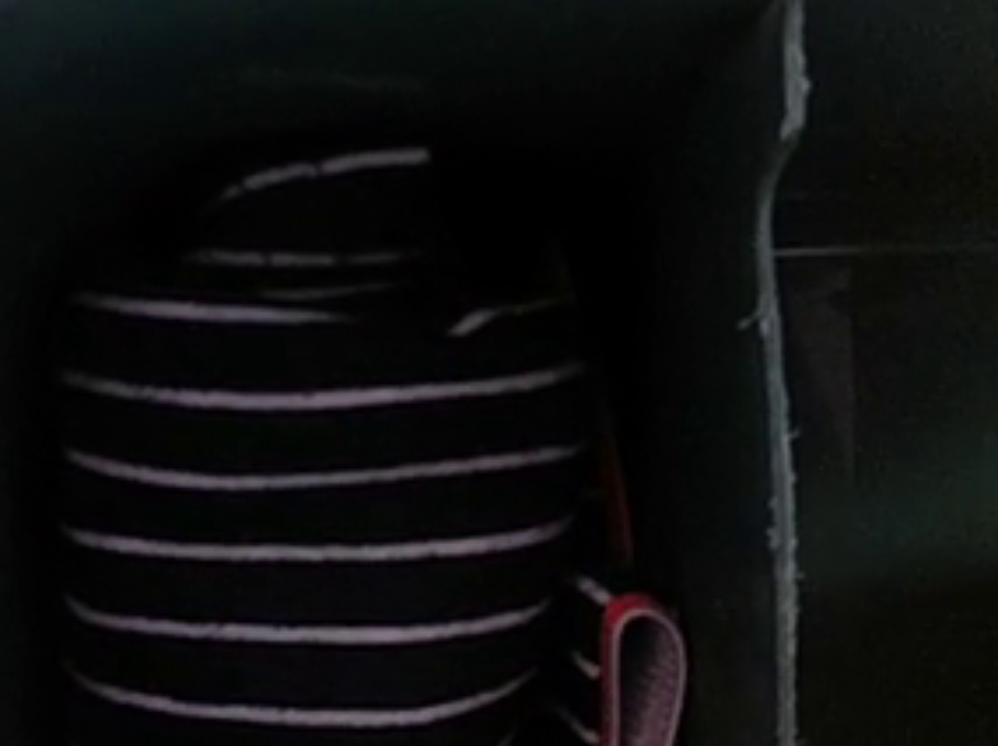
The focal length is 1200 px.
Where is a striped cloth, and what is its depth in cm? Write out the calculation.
Position in the image: (323, 387)
Edges: (71, 626), (548, 626)
Size in pixels = 548 - 71 = 477 px
Physical size ≈ 4.1 cm
Depth = focal length · physical size / size in pixels = 1200 · 4.1 / 477 = 10.3 cm
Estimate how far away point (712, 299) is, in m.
0.084
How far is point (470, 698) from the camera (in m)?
0.094
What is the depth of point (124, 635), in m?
0.097
